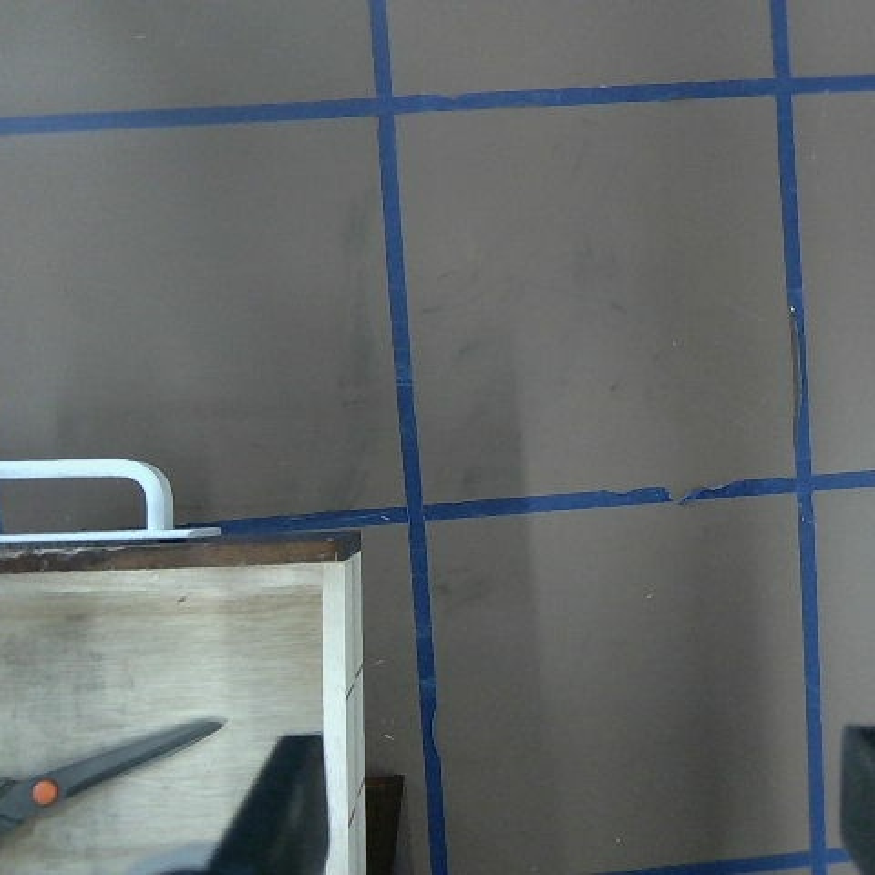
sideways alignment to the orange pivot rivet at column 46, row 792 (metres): left by 0.220
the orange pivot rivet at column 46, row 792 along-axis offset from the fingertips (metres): 0.203
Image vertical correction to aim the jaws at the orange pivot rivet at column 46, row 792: down
